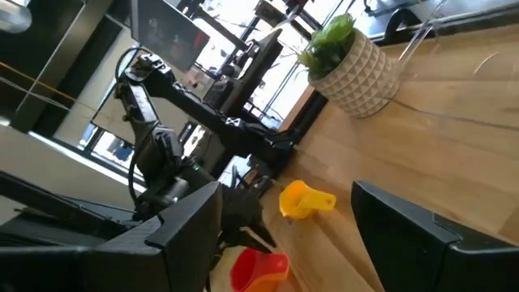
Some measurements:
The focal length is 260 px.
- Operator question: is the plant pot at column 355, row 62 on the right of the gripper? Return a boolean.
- True
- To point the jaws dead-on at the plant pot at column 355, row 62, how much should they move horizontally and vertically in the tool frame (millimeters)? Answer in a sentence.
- To line the gripper up with the plant pot at column 355, row 62 in its own frame, it should move 145 millimeters right and 33 millimeters up.
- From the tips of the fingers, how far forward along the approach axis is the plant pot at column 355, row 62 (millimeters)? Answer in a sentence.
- Along the tool axis, the plant pot at column 355, row 62 sits beyond the tool tip by 375 millimeters.
